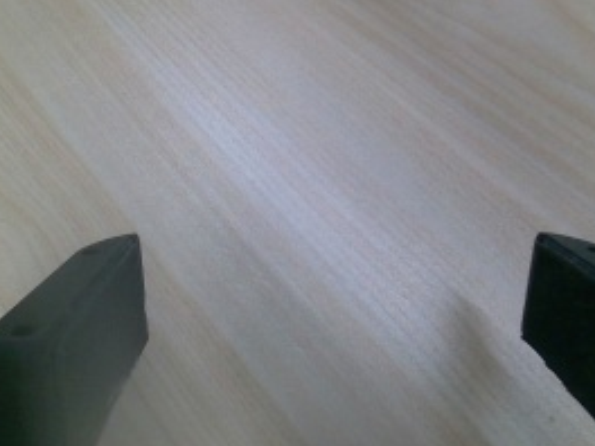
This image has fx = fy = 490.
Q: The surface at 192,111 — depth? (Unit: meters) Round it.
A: Approximately 0.15 meters.
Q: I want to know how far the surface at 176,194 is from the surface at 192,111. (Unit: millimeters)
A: Approximately 27 millimeters.
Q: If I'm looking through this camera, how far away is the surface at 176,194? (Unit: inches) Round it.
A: Approximately 5 inches.
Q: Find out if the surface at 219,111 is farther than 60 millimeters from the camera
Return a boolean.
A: True
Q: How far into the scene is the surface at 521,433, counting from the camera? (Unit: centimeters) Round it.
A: Approximately 11 centimeters.
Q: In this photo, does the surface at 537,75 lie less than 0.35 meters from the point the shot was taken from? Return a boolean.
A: True
